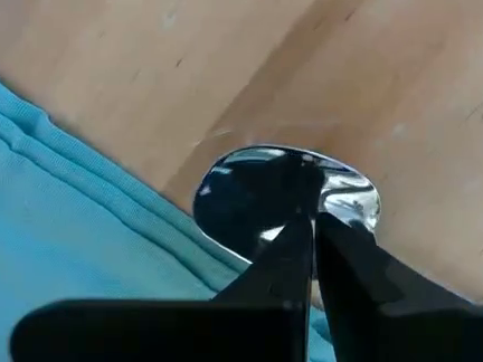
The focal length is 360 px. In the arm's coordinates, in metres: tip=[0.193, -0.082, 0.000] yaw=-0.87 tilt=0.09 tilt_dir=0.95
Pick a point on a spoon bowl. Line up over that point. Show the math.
Spoon bowl: at (287, 192)
Going straight down, the gripper lands at: (299, 213)
Offset right in the picture ≈ -0.004 m
Offset up in the picture ≈ 0.011 m
Picture right, in the arm's axes = (cos(yaw), sin(yaw)) = (cos(-0.87), sin(-0.87)) = (0.645, -0.764)
Picture up, in the arm's axes = (-sin(yaw), cos(yaw)) = (0.764, 0.645)
Move = offset right * picture right + offset up * picture up = -0.004 * (0.645, -0.764) + 0.011 * (0.764, 0.645) = (0.006, 0.010) m
New position = tip + move = (0.193, -0.082) + (0.006, 0.010) = (0.199, -0.072) m
Length of the move = sqrt(0.006^2 + 0.010^2) = 0.012 m
Already lined up (within 0.02 m)? 0.012 < 0.02, so yes
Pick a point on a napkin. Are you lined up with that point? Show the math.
Napkin: at (8, 217)
Going straight down, the gripper lands at: (299, 213)
Offset right in the picture ≈ -0.097 m
Offset up in the picture ≈ 0.000 m
Picture right, in the arm's axes = (cos(yaw), sin(yaw)) = (cos(-0.87), sin(-0.87)) = (0.645, -0.764)
Picture up, in the arm's axes = (-sin(yaw), cos(yaw)) = (0.764, 0.645)
Move = offset right * picture right + offset up * picture up = -0.097 * (0.645, -0.764) + 0.000 * (0.764, 0.645) = (-0.063, 0.074) m
New position = tip + move = (0.193, -0.082) + (-0.063, 0.074) = (0.130, -0.008) m
Length of the move = sqrt((-0.063)^2 + 0.074^2) = 0.097 m
Lined up (within 0.02 m)? 0.097 >= 0.02, so no
